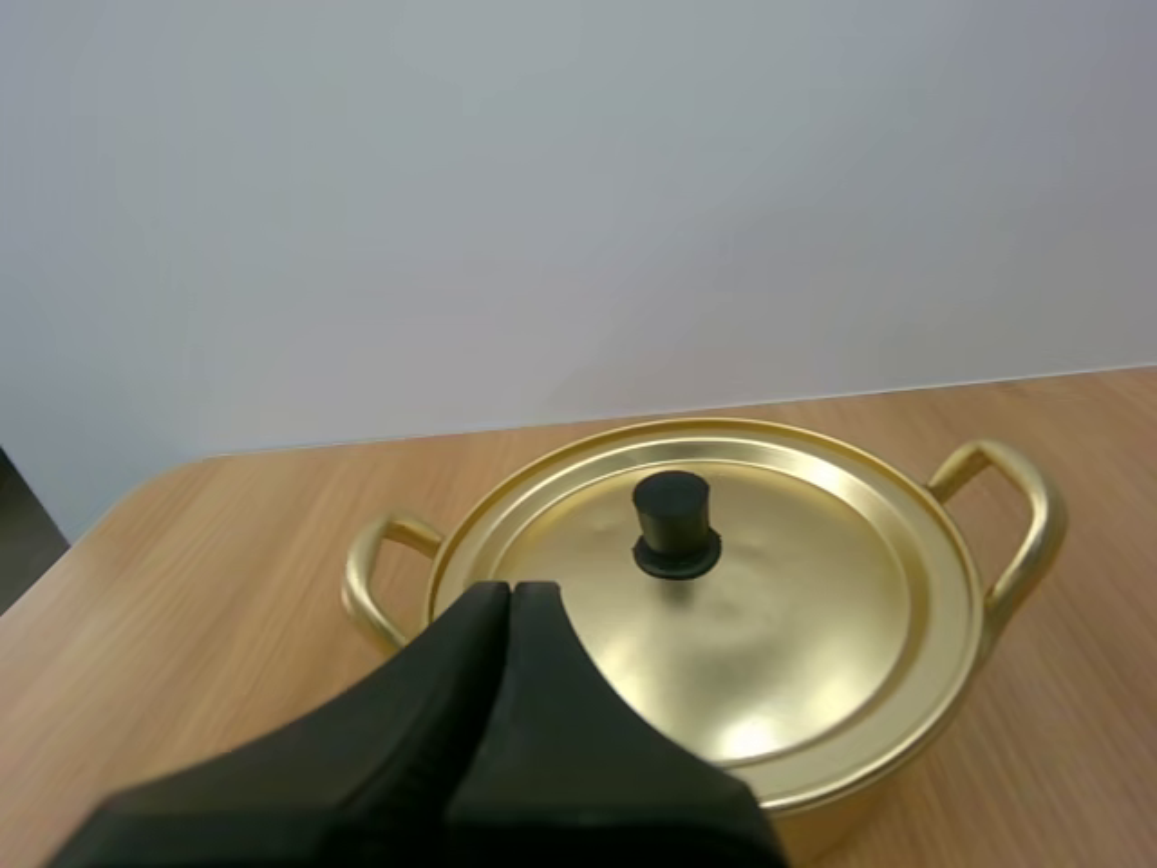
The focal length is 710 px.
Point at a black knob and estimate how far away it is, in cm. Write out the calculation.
Pixel: (678, 521)
Edge pixels: (677, 471), (677, 579)
Apparent span = 579 - 471 = 108 px
Actual span ≈ 3.3 cm
Distance = focal length · actual span / apparent span = 710 · 3.3 / 108 = 21.7 cm
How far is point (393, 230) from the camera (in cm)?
38.7
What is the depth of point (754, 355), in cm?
41.7
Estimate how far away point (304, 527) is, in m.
0.394
